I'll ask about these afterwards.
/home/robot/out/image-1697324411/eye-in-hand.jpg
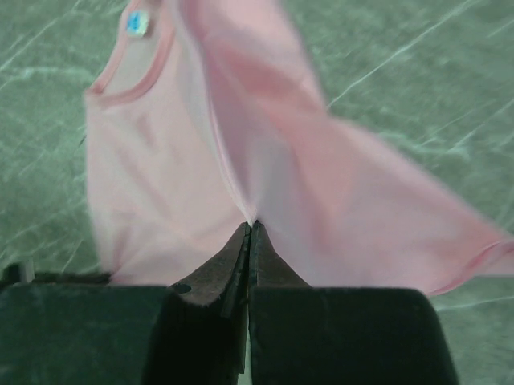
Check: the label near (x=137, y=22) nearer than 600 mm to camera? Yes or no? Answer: Yes
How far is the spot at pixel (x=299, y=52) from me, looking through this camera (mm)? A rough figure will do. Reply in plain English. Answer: It's 349 mm away.
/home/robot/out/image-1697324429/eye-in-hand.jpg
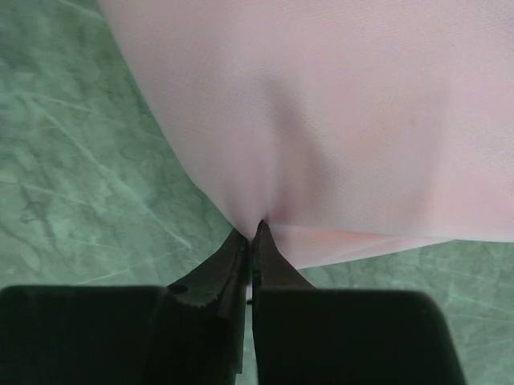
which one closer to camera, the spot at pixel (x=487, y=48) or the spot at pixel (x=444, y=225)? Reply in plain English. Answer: The spot at pixel (x=487, y=48) is in front.
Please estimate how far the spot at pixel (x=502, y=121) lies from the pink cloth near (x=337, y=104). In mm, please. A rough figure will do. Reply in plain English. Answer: My estimate is 73 mm.
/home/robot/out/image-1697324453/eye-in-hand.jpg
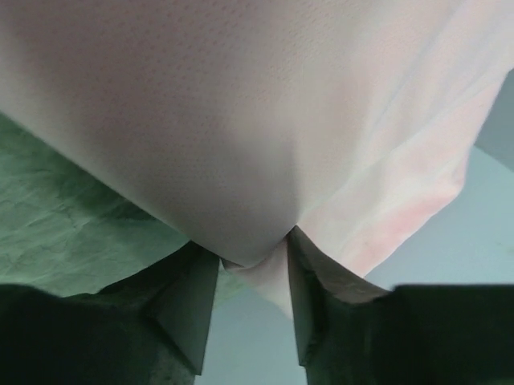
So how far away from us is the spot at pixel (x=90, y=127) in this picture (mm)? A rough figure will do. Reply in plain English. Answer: Around 61 mm.
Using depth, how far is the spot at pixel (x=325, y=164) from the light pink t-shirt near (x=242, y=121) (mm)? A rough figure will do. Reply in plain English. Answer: Straight line: 45 mm.
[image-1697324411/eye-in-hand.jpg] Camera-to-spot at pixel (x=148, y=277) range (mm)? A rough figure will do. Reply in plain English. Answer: Somewhere near 377 mm.
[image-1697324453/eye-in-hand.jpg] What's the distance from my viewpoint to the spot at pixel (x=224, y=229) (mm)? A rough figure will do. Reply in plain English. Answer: 102 mm, roughly.
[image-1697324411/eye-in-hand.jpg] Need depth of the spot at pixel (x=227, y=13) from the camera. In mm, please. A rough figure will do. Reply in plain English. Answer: Maybe 349 mm.
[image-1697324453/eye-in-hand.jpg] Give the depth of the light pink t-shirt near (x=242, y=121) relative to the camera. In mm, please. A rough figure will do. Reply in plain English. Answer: It's roughly 76 mm from the lens.
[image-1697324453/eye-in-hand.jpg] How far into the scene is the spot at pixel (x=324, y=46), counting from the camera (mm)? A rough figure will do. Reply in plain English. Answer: Estimated at 78 mm.
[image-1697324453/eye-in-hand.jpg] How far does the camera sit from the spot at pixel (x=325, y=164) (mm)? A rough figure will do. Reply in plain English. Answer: 112 mm or so.
